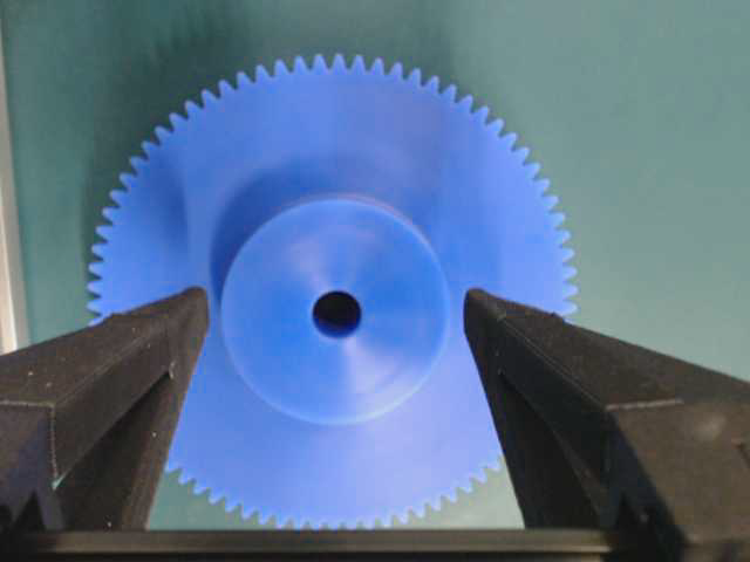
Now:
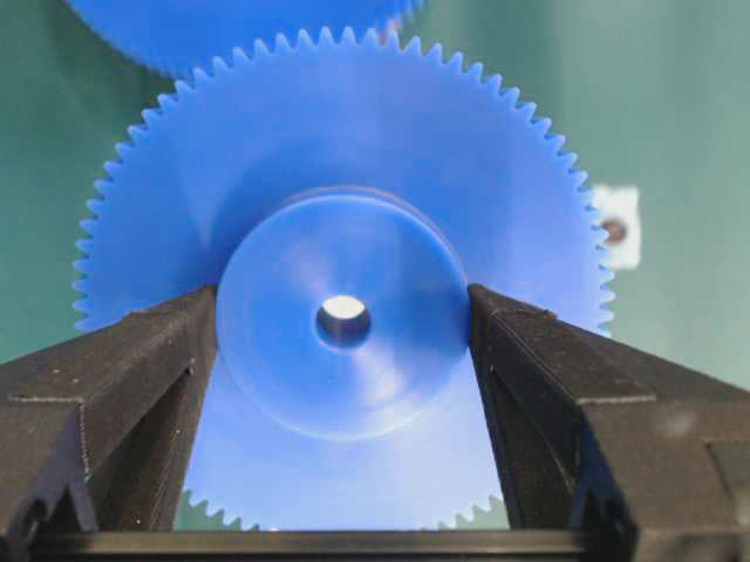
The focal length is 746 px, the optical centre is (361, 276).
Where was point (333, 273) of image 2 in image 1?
moved
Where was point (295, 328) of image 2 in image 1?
moved
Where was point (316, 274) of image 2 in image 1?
moved
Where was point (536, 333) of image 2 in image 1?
on the gripper
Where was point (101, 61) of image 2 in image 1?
out of view
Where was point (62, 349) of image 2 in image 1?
on the gripper
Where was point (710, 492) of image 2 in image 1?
on the gripper
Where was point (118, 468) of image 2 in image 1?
on the gripper
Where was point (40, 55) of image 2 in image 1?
out of view
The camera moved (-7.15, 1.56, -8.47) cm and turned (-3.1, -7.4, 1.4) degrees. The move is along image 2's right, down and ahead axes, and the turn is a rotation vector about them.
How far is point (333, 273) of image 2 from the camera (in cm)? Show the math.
In image 1: it moved, so can't triangulate
Estimated depth ~ 15.2 cm
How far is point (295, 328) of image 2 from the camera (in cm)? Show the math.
In image 1: it moved, so can't triangulate
Estimated depth ~ 15.5 cm
